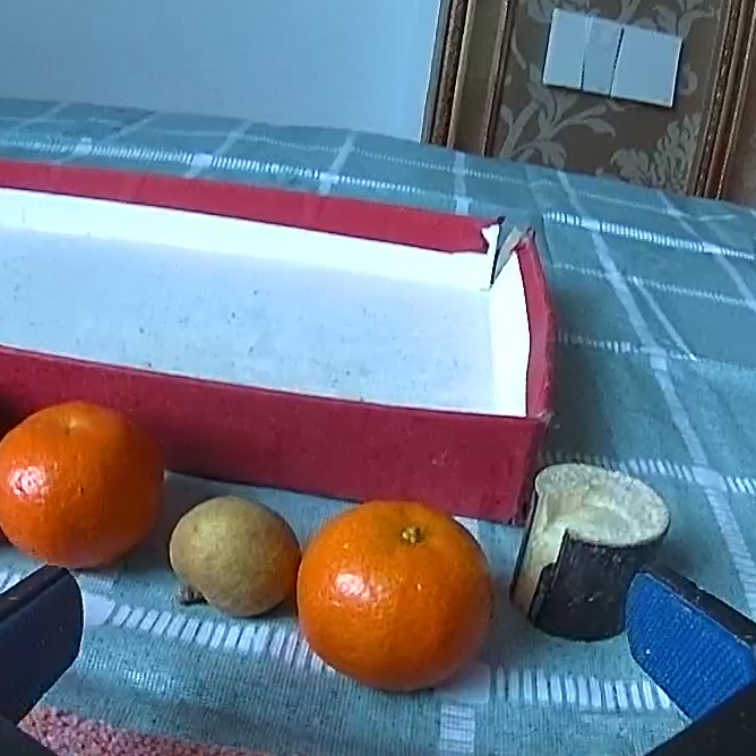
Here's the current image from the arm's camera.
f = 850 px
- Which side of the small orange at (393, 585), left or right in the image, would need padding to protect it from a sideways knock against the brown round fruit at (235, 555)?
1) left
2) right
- 1)
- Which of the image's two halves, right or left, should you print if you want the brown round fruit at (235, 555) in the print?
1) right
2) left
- 2)
